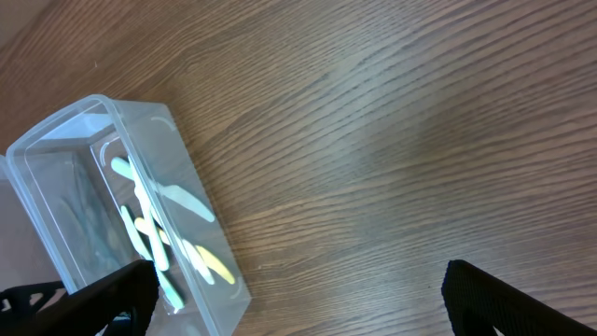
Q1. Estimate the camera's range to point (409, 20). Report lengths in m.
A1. 0.288 m

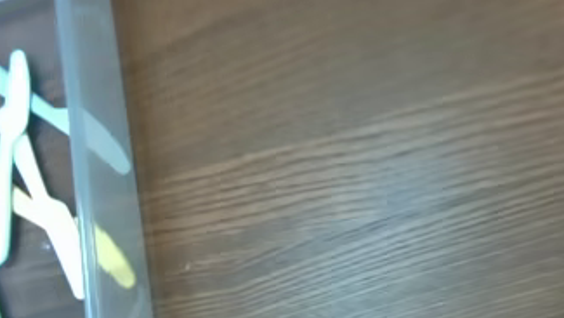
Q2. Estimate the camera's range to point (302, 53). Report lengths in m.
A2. 0.437 m

